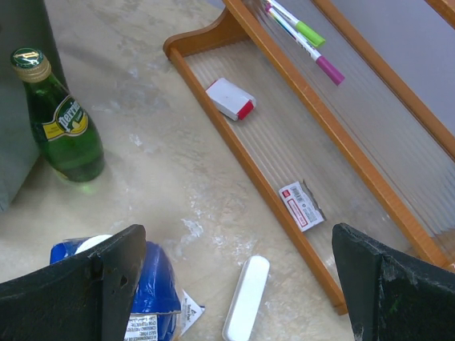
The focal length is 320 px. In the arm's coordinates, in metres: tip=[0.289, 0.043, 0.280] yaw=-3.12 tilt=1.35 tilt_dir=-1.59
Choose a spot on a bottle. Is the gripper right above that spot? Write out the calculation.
Bottle: pixel (65, 134)
Spot straight below the gripper: (199, 304)
Error right in the image: about -0.158 m
Error up in the image: about 0.154 m
Image right, in the arm's axes = (cos(yaw), sin(yaw)) = (cos(-3.12), sin(-3.12)) = (-1.000, -0.022)
Image up, in the arm's axes = (-sin(yaw), cos(yaw)) = (0.022, -1.000)
Move = error right * image right + error up * image up = -0.158 * (-1.000, -0.022) + 0.154 * (0.022, -1.000) = (0.161, -0.151) m
New position = tip + move = (0.289, 0.043) + (0.161, -0.151) = (0.450, -0.108) m
Distance to move = sqrt(0.161^2 + (-0.151)^2) = 0.221 m
Lined up (within 0.02 m)? 0.221 >= 0.02, so no
